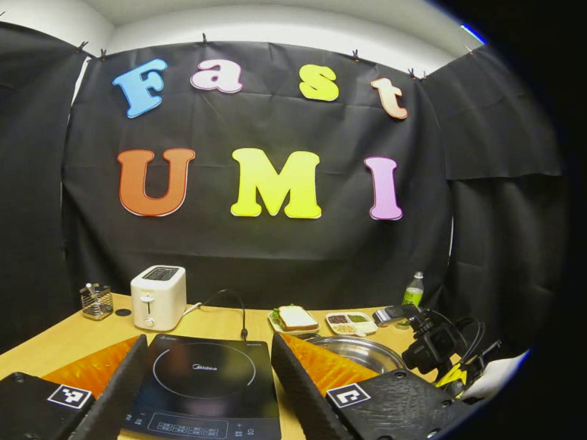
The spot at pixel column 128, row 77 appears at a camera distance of 73.6 cm.
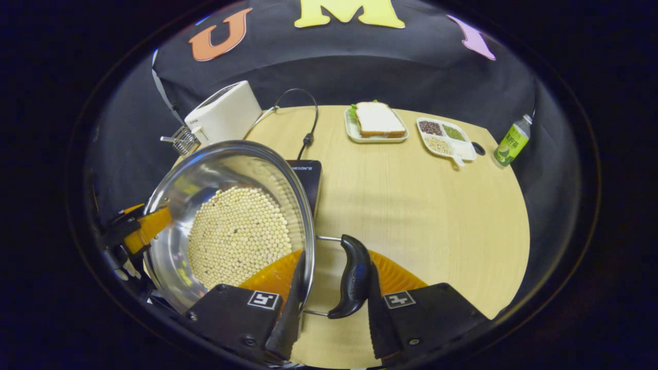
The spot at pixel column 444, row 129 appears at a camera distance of 35.7 cm.
